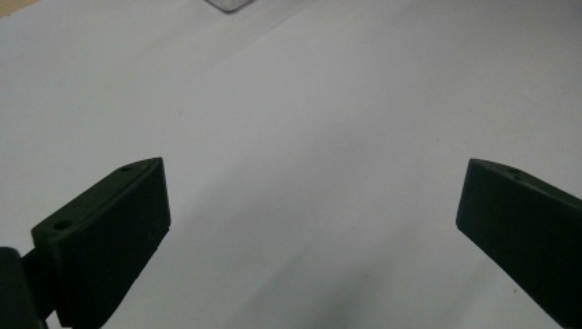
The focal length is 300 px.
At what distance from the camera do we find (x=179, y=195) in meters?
0.165

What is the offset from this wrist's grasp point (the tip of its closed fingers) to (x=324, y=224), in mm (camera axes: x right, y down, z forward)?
(7, 24, 37)

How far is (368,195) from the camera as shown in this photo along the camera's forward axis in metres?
0.155

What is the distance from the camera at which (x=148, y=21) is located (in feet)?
0.836

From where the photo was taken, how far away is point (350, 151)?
6.69 inches

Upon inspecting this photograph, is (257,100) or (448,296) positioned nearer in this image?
(448,296)

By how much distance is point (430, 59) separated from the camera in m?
0.201

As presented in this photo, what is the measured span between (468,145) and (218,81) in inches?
6.42

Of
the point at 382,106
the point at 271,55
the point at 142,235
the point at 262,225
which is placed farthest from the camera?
the point at 271,55

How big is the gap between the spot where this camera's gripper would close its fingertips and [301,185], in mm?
50

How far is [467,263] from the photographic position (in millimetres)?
132

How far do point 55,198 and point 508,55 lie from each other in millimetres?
297

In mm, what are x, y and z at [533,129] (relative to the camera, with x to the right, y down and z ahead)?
(136, -19, 165)

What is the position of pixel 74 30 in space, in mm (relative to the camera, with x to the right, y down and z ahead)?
(-187, -116, 256)

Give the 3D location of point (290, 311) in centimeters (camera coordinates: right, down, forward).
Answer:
(0.0, 6.5, 13.0)

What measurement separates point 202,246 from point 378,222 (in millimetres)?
89

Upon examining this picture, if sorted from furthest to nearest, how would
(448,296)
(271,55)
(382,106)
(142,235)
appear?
(271,55) → (382,106) → (448,296) → (142,235)

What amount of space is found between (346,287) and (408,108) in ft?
0.367

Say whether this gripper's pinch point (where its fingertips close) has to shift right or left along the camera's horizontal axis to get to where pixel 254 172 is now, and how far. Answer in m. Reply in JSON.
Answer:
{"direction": "left", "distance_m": 0.031}

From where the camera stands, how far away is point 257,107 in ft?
0.634

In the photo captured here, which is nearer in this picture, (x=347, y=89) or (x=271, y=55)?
(x=347, y=89)

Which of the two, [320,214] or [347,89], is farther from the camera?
[347,89]

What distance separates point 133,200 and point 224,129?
0.118 meters

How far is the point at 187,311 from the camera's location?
0.438 feet

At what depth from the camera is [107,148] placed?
18.6 cm

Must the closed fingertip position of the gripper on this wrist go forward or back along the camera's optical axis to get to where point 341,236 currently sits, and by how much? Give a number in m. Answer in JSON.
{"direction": "forward", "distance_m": 0.033}

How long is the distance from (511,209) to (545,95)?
148 millimetres
